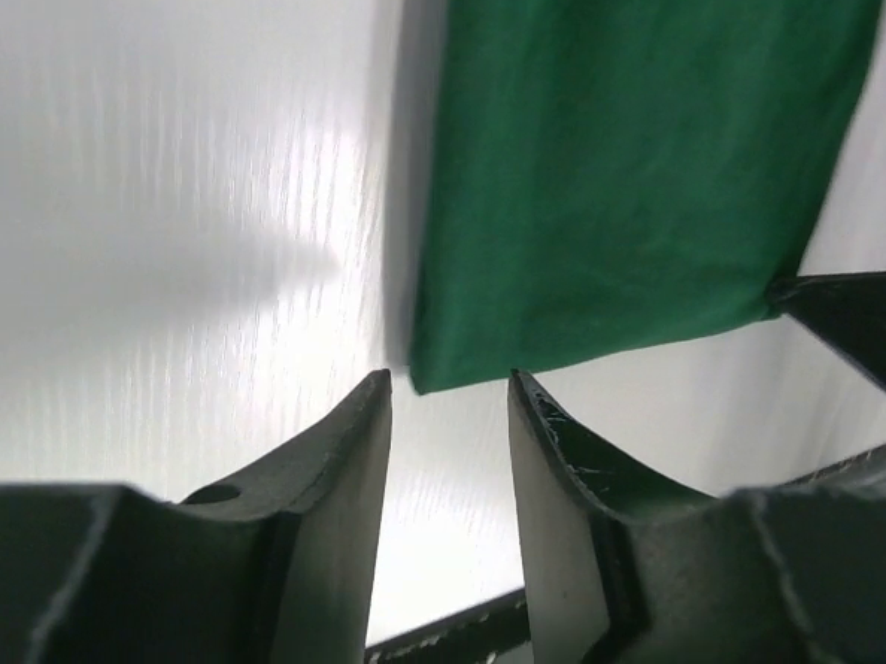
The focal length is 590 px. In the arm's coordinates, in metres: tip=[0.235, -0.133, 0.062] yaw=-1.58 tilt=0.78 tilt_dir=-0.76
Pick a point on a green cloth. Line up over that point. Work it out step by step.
Green cloth: at (648, 105)
Going straight down, the gripper lands at: (355, 316)
Offset right in the picture ≈ 0.124 m
Offset up in the picture ≈ 0.063 m
Picture right, in the arm's axes = (cos(yaw), sin(yaw)) = (cos(-1.58), sin(-1.58)) = (-0.009, -1.000)
Picture up, in the arm's axes = (-sin(yaw), cos(yaw)) = (1.000, -0.009)
Move = offset right × picture right + offset up × picture up = 0.124 × (-0.009, -1.000) + 0.063 × (1.000, -0.009) = (0.062, -0.125) m
Target = tip + move = (0.235, -0.133) + (0.062, -0.125) = (0.297, -0.258) m
Length of the move = √(0.062² + (-0.125)²) = 0.140 m
Lined up to begin with (within 0.02 m)? 0.140 ≥ 0.02, so no
